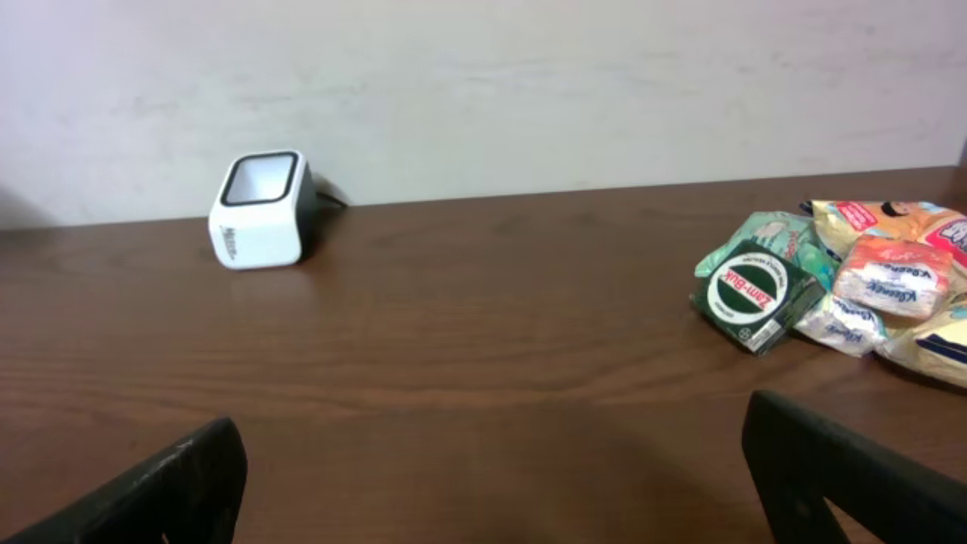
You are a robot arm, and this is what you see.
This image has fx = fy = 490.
How far must the end effector move forward until its tips are level with the round green label at (751, 290)? About 233 mm.
Could you work out how far sideways the hand has to go to line up with the round green label at (751, 290)? Right 188 mm.
